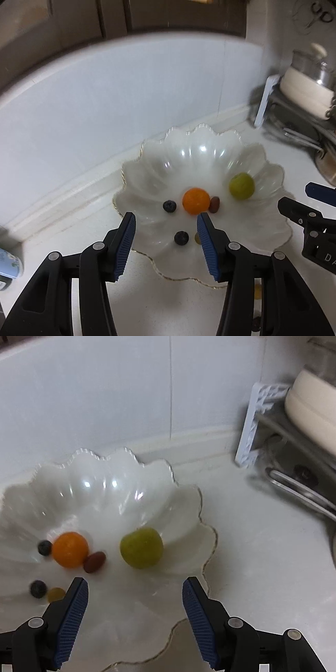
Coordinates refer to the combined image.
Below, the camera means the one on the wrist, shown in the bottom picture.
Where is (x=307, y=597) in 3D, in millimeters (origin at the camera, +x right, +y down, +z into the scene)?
(203, 121, 232)

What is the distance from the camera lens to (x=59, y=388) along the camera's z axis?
0.22 metres

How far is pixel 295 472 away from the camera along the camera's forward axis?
0.35m

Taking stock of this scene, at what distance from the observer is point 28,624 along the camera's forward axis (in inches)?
2.36

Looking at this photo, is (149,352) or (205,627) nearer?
(205,627)

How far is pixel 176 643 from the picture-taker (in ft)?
0.64

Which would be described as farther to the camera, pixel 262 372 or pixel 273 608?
pixel 262 372

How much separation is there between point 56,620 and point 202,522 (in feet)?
0.59

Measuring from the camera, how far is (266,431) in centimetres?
34.1

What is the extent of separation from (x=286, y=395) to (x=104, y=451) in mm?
324

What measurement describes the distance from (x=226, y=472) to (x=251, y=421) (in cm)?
11.3

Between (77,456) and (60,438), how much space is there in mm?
39

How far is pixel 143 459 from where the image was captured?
0.34 m

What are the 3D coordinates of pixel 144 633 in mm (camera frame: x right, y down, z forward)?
(-18, 118, 169)

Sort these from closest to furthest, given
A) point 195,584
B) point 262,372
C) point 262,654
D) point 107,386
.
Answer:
point 262,654, point 195,584, point 107,386, point 262,372

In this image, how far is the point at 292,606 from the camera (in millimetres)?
224

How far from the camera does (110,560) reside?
0.814ft
